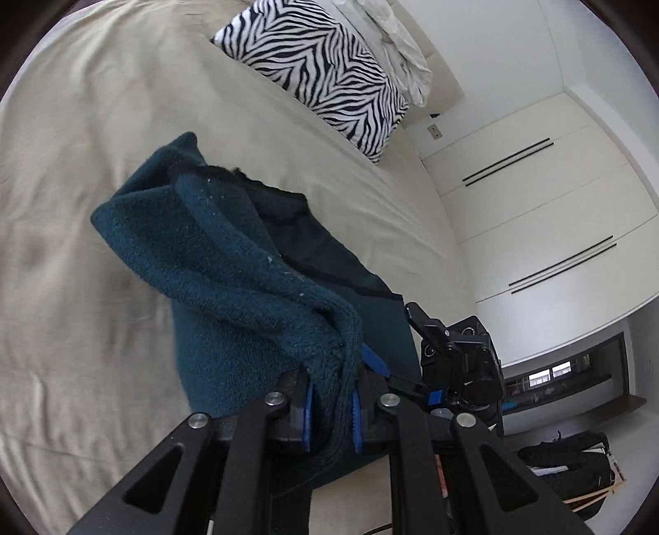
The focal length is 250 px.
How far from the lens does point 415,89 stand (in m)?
0.675

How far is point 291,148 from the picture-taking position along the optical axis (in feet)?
1.238

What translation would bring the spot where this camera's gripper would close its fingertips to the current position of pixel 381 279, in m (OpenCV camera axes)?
(0.092, -0.045, 0.309)

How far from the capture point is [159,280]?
0.103 metres

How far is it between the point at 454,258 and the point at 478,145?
161.2 centimetres

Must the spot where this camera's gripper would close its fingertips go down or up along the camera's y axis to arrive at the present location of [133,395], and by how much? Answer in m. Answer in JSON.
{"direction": "down", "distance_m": 0.042}

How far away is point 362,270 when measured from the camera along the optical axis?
15.08 inches

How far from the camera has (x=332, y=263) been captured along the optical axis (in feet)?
1.084

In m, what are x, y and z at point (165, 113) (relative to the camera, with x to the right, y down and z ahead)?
(-0.198, -0.208, 0.204)

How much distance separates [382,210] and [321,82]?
1.221 ft

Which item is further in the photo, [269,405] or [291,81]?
[291,81]

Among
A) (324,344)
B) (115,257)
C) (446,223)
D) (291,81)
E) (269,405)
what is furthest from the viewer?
(446,223)

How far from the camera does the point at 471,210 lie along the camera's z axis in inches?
71.01

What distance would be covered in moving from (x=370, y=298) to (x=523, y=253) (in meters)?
1.777

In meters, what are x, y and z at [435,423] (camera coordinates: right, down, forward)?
(0.035, 0.046, 0.070)

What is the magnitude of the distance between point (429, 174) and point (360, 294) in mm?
2277

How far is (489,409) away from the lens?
0.642ft

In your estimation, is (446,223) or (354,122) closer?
(354,122)

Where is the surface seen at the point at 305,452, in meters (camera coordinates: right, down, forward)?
(-0.007, 0.053, 0.067)

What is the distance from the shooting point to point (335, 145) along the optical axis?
0.520 metres

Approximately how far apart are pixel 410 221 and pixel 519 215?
1.506m

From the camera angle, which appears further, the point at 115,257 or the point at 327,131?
the point at 327,131

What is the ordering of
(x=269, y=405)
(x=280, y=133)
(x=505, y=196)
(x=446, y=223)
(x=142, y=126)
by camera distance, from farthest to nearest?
(x=505, y=196) → (x=446, y=223) → (x=280, y=133) → (x=142, y=126) → (x=269, y=405)

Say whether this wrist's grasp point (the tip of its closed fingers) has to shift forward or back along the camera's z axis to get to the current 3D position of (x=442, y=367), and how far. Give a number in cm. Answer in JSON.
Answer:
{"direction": "forward", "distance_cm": 7.4}

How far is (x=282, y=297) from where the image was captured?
0.117 metres

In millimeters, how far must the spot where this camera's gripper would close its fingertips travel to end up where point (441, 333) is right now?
107

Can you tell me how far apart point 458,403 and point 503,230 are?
1.923 meters
